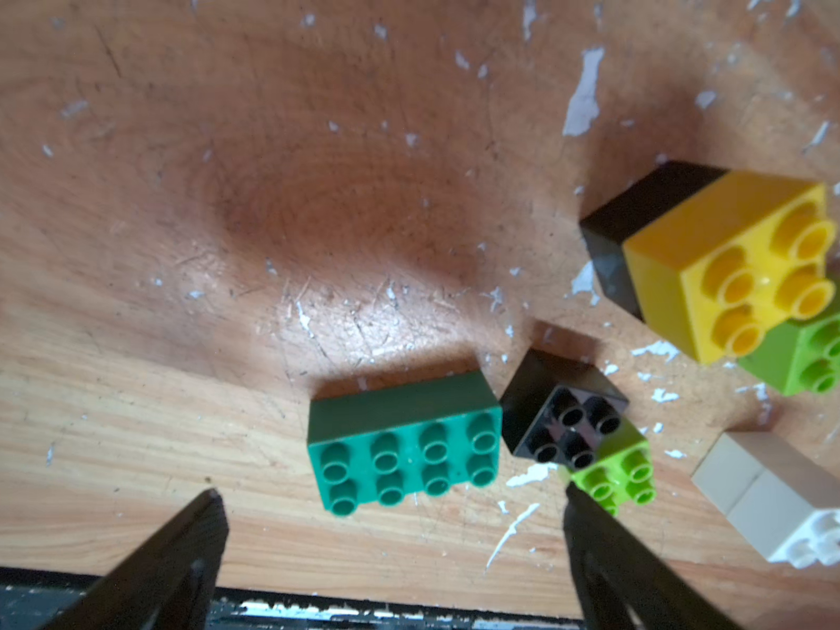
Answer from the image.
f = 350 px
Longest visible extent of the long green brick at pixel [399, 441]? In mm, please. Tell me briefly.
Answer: A ruler laid along the long green brick at pixel [399, 441] would read about 63 millimetres.
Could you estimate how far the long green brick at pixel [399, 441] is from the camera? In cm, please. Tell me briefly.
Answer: The distance from the camera to the long green brick at pixel [399, 441] is 11.6 centimetres.
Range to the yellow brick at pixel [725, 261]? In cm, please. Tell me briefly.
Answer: The estimated depth of the yellow brick at pixel [725, 261] from the camera is 7.8 centimetres.
